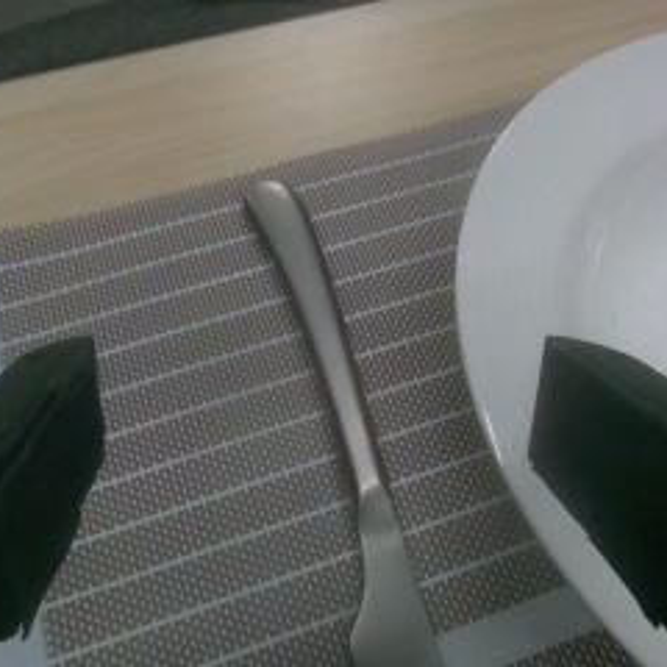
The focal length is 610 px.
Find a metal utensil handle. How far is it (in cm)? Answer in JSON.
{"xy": [273, 204], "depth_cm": 19.5}
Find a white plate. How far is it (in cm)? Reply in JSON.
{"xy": [654, 243], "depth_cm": 18.1}
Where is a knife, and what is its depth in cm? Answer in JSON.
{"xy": [390, 640], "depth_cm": 14.7}
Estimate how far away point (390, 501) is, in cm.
15.8
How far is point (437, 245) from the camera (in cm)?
19.4
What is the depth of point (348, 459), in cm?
16.3
